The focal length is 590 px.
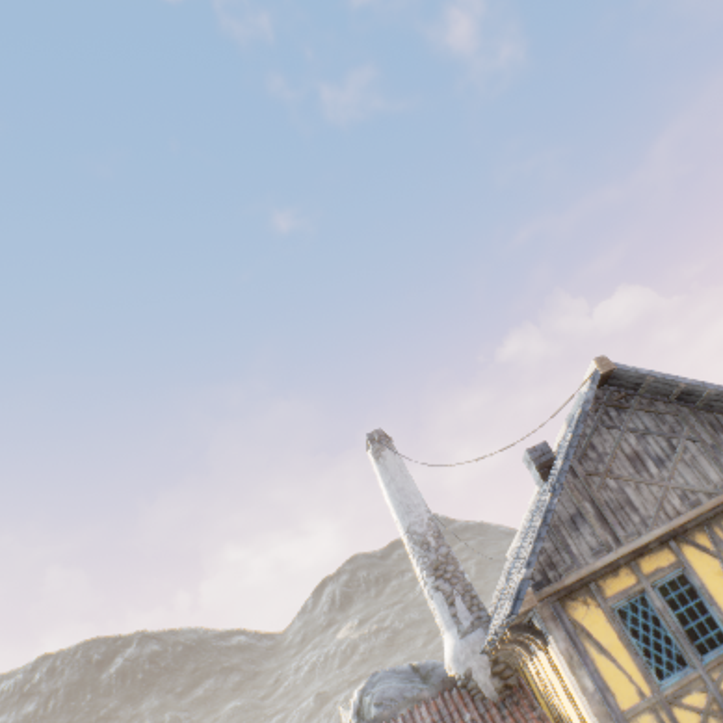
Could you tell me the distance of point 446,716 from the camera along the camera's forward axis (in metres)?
12.3

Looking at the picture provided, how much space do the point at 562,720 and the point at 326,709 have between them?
71775 millimetres

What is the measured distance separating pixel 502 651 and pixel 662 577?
12.8 feet

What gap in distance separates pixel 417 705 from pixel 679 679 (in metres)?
6.48

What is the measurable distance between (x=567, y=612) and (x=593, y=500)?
73.1 inches

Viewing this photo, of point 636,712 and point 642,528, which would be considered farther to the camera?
point 642,528

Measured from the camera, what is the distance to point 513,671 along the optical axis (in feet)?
40.8

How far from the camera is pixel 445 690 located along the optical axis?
12.8 m

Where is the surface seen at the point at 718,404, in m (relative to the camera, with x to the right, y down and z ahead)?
(6.47, 0.80, 9.93)

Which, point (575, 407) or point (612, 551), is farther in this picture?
point (575, 407)

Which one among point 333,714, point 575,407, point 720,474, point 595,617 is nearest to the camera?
point 595,617

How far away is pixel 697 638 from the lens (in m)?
8.40

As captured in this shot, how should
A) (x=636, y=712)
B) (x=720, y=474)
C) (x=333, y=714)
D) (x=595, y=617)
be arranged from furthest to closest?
1. (x=333, y=714)
2. (x=720, y=474)
3. (x=595, y=617)
4. (x=636, y=712)

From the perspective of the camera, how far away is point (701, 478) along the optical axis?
9.46m

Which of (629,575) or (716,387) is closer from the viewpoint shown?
(629,575)

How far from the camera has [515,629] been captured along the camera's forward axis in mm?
9168

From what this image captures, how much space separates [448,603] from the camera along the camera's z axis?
1353 centimetres

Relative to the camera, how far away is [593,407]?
10.4 m

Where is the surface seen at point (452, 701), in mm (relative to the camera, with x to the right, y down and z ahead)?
(2068, 7503, 12497)

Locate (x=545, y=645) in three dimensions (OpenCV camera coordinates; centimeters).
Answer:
(299, 458, 898)

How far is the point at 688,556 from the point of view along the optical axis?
29.7ft

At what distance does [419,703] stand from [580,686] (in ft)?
18.5

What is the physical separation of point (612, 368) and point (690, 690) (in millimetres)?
5168
